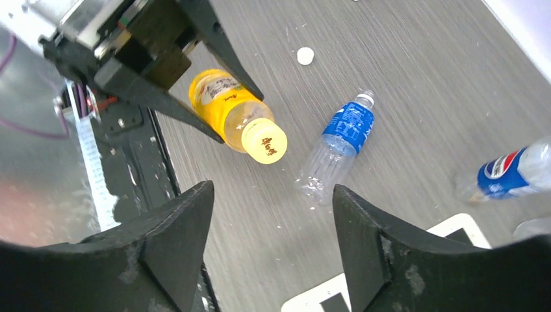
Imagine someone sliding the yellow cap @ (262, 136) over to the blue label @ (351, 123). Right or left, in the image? right
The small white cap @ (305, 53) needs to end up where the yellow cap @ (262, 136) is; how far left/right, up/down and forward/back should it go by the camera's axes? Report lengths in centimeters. 6.4 left, 18.4 down, 33.7 back
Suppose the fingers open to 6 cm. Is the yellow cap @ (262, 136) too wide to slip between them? no
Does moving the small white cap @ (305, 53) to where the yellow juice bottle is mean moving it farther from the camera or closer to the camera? closer
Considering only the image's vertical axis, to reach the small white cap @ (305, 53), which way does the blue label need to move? up
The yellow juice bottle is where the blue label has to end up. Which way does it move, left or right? left
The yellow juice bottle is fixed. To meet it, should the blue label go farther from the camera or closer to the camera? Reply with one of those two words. closer
